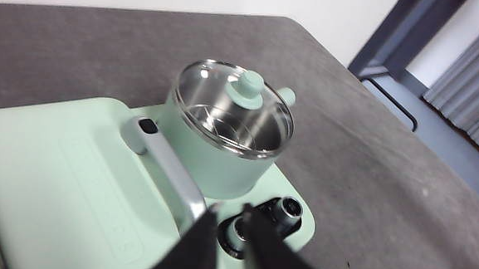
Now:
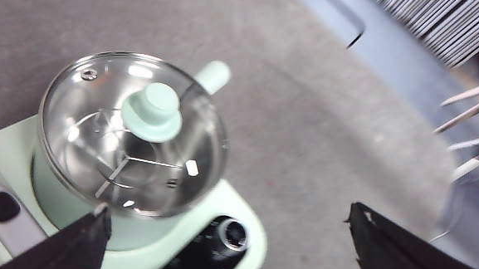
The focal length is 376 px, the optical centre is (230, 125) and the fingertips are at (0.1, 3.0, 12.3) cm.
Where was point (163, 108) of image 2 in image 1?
[255, 84]
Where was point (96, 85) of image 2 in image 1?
[208, 82]
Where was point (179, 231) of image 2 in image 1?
[248, 197]
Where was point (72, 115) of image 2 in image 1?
[191, 97]
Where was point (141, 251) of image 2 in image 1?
[222, 200]
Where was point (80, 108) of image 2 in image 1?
[196, 93]
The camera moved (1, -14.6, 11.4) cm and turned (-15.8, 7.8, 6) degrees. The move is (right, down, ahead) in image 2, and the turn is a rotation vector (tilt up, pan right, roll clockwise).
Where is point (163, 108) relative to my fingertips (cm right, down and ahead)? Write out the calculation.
In image 1: (255, 84)
Lens distortion: small
Without the rotation = (255, 84) rotated by (15.8, -7.8, -6) degrees = (193, -27)
Shift in y = -27 - 108 = -135 px
Pixels from centre = -27 - 125 = -152 px
Depth = (focal length * move down - pixels from centre * move ahead) / shift = (376 * (-14.6) - (-152) * 11.4) / (-135) = (-5489.6 - (-1732.8)) / (-135) = -3756.8 / (-135) = 27.8 cm
Right of the camera = (x - centre x) * depth / focal length = (163 - 230) * 27.8 / 376 = -5.0 cm
Down from the camera = (y - centre y) * depth / focal length = (108 - 125) * 27.8 / 376 = -1.3 cm
From the fingertips = (right, down, depth) - fingertips = (-5.0, -1.3, 27.8) - (0.1, 3.0, 12.3) = (-5.1, -4.3, 15.5) cm
Is that point where the fingertips would close? no
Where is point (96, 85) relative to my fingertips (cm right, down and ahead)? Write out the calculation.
In image 1: (208, 82)
Lens distortion: small
Without the rotation = (208, 82) rotated by (15.8, -7.8, -6) degrees = (141, -26)
Shift in y = -26 - 85 = -111 px
Pixels from centre = -26 - 125 = -151 px
Depth = (focal length * move down - pixels from centre * move ahead) / shift = (376 * (-14.6) - (-151) * 11.4) / (-111) = (-5489.6 - (-1721.4)) / (-111) = -3768.2 / (-111) = 33.9 cm
Right of the camera = (x - centre x) * depth / focal length = (96 - 230) * 33.9 / 376 = -12.1 cm
Down from the camera = (y - centre y) * depth / focal length = (85 - 125) * 33.9 / 376 = -3.6 cm
From the fingertips = (right, down, depth) - fingertips = (-12.1, -3.6, 33.9) - (0.1, 3.0, 12.3) = (-12.2, -6.6, 21.6) cm
Is that point where the fingertips would close? no
